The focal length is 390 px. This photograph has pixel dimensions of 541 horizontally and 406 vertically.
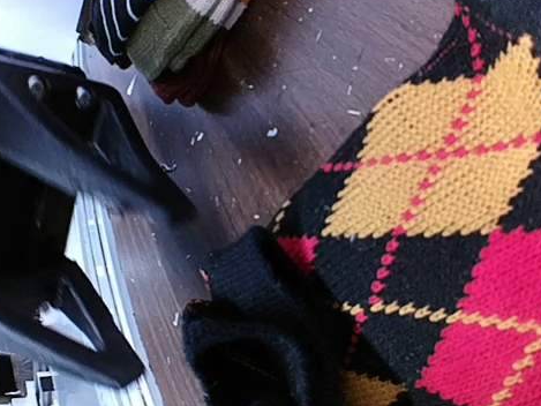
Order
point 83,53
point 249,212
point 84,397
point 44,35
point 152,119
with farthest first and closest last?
point 44,35
point 83,53
point 84,397
point 152,119
point 249,212

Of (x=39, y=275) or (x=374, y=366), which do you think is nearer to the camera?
(x=374, y=366)

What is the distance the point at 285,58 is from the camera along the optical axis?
0.401 ft

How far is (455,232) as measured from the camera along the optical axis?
62mm

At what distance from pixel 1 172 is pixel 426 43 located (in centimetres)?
13.9

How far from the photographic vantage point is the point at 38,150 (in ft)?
0.291

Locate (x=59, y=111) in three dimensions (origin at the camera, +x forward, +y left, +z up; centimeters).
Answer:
(10.8, 6.6, 2.8)

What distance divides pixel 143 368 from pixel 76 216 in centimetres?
30.3

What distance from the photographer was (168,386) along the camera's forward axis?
179 millimetres

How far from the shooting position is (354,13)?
9.9 cm

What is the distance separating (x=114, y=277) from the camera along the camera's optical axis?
253 mm

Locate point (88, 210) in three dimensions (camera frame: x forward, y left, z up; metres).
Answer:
(0.332, 0.166, -0.007)

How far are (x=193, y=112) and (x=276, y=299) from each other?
0.109 m

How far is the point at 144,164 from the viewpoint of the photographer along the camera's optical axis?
110 mm

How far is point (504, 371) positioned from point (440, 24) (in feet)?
0.243

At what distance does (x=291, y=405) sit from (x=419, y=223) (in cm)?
4.5

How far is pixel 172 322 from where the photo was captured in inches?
6.94

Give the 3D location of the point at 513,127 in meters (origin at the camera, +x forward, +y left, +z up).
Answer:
(0.055, -0.039, 0.012)

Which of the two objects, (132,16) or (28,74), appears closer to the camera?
(28,74)

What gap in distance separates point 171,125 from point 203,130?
0.037 metres

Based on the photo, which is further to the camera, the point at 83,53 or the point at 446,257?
the point at 83,53

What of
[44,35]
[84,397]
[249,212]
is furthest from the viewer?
[44,35]

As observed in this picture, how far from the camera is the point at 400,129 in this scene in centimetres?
7.2
